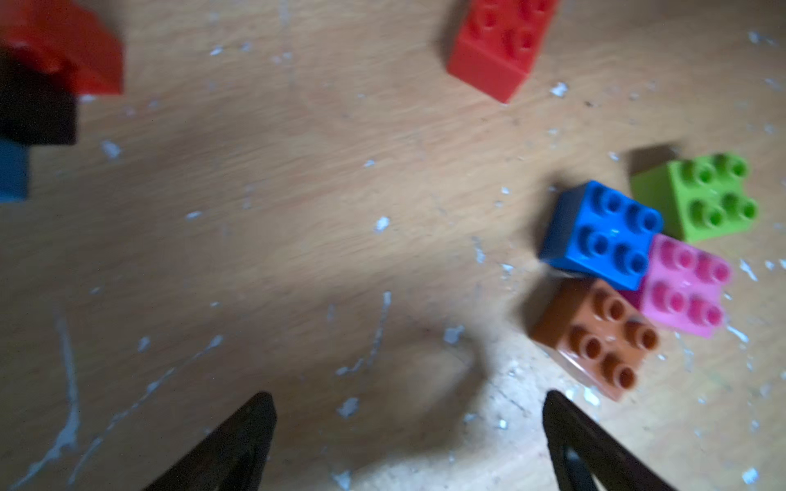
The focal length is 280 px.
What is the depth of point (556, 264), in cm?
11.6
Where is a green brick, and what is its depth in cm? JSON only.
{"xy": [702, 203], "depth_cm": 11.0}
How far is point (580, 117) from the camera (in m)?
0.130
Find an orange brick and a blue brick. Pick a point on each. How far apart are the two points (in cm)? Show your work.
Orange brick: at (593, 333), depth: about 10.3 cm
Blue brick: at (601, 232), depth: about 10.1 cm
Gap in the image plane: about 3.5 cm
Depth gap = 10.3 - 10.1 = 0.2 cm
Distance = sqrt(gap in the image plane^2 + depth gap^2) = sqrt(3.5^2 + 0.2^2) = 3.5 cm
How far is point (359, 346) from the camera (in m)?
0.111
